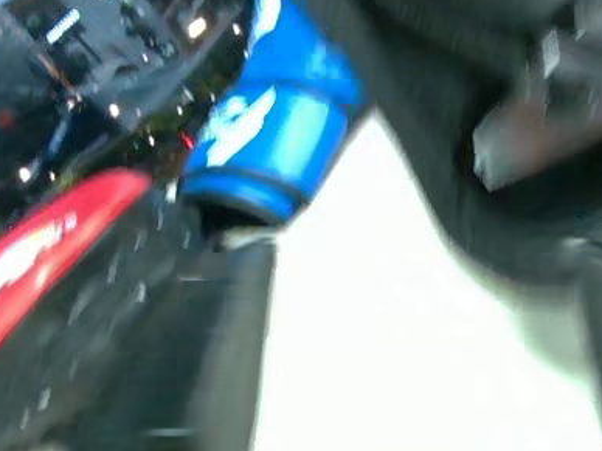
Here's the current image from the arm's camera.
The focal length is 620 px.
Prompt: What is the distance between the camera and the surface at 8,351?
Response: Around 0.273 meters.

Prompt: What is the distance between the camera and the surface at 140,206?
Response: Around 0.278 meters.

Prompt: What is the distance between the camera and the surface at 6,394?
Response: Around 0.288 meters.

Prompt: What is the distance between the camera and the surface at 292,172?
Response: Around 0.336 meters.

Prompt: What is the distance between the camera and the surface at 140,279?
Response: Around 0.273 meters.

